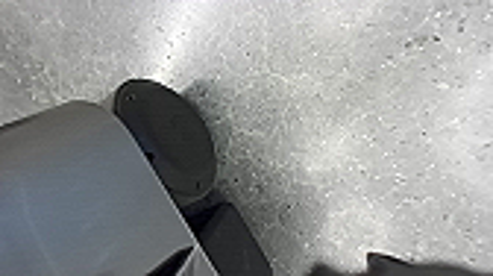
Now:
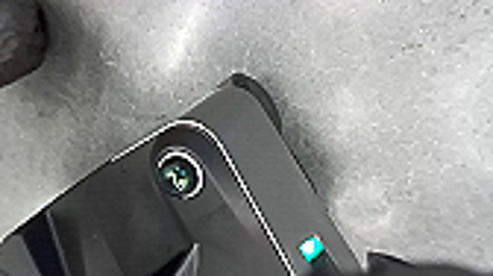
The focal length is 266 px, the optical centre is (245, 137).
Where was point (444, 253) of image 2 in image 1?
out of view
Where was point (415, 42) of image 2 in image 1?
[428, 34]
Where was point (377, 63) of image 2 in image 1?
[366, 67]
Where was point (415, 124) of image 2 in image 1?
[428, 168]
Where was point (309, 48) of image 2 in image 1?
[262, 45]
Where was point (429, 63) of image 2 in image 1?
[453, 67]
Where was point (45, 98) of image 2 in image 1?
out of view
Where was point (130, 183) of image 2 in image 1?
out of view
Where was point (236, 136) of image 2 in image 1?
out of view
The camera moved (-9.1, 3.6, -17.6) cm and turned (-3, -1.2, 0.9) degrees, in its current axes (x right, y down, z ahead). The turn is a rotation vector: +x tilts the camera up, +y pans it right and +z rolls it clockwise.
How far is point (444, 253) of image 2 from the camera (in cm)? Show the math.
Match in image 1: out of view, so can't triangulate
Estimated depth ≈ 48.6 cm
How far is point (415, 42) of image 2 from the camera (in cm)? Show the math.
Match in image 1: (428, 34)
Lens distortion: small
Without the rotation = (428, 34) rotated by (3, 1.2, -0.9) degrees = (439, 13)
Parallax in y = 13 − 42 = -29 px
Pixels from centre = 13 − 137 = -124 px
Depth = (focal length × move down − pixels from centre × move ahead) ÷ parallax = (266 × 3.6 − (-124) × (-17.6)) ÷ (-29) = (957.6 − 2182.4) ÷ (-29) = -1224.8 ÷ (-29) = 42.2 cm
